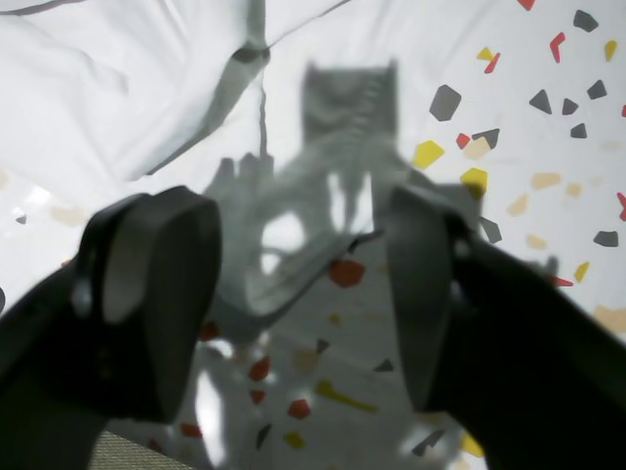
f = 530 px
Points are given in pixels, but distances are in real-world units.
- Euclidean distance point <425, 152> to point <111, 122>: 13.6 centimetres
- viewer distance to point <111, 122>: 21.6 centimetres
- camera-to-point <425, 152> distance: 23.6 centimetres
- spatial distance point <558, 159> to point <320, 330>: 13.2 centimetres
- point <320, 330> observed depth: 23.9 centimetres
